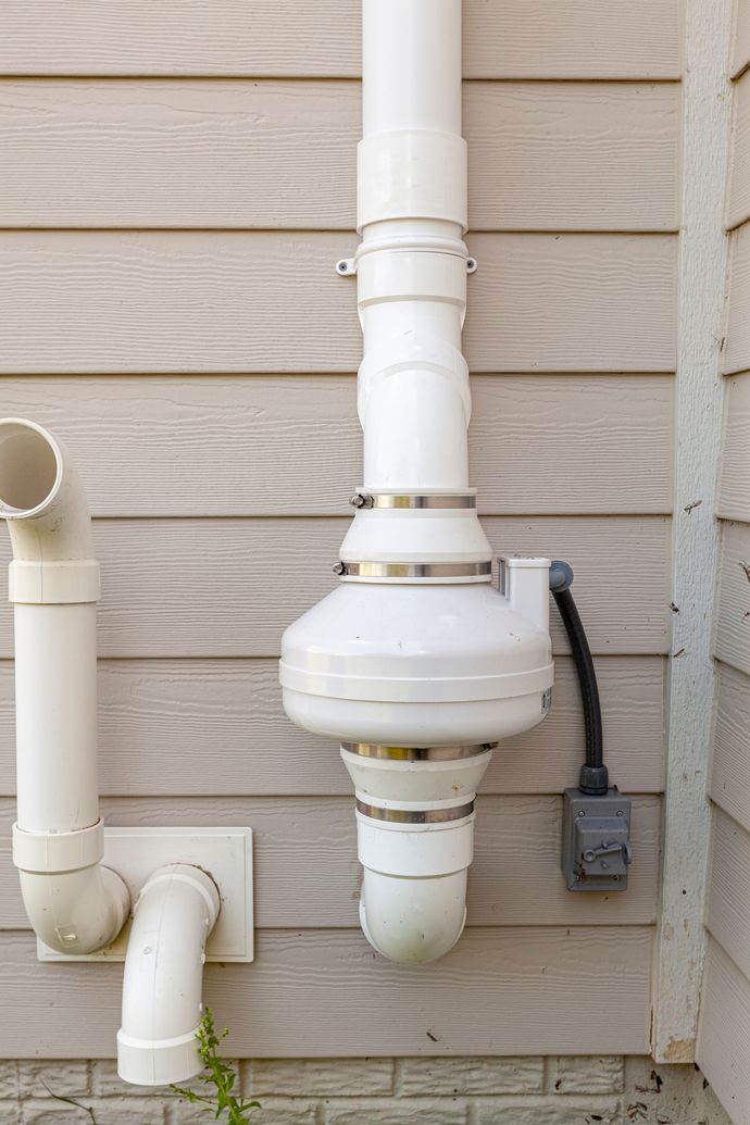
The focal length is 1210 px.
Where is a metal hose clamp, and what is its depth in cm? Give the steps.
Location: (417, 751)
Edge pixels: (341, 749), (494, 748)
Size in pixels = √((494 − 341)² + (749 − 748)²) = 153 px
Physical size ≈ 15.8 cm
Distance = focal length × physical size ÷ size in pixels = 1210 × 15.8 ÷ 153 = 125.0 cm
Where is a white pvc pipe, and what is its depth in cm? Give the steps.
Location: (166, 976)
Edge pixels: (151, 1085), (183, 864)
Size in pixels = √((183 − 151)² + (1085 − 864)²) = 223 px
Physical size ≈ 24.4 cm
Distance = focal length × physical size ÷ size in pixels = 1210 × 24.4 ÷ 223 = 132.4 cm
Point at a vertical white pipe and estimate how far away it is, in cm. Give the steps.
Location: (58, 716)
Edge pixels: (55, 607), (58, 832)
Size in pixels = √((58 − 55)² + (832 − 607)²) = 225 px
Physical size ≈ 24.7 cm
Distance = focal length × physical size ÷ size in pixels = 1210 × 24.7 ÷ 225 = 132.8 cm
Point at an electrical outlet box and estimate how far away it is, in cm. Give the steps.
Location: (596, 840)
Edge pixels: (595, 797), (597, 890)
Size in pixels = √((597 − 595)² + (890 − 797)²) = 93 px
Physical size ≈ 11.1 cm
Distance = focal length × physical size ÷ size in pixels = 1210 × 11.1 ÷ 93 = 144.4 cm
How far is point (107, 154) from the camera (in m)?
1.41
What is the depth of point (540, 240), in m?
1.43
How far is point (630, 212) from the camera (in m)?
1.43
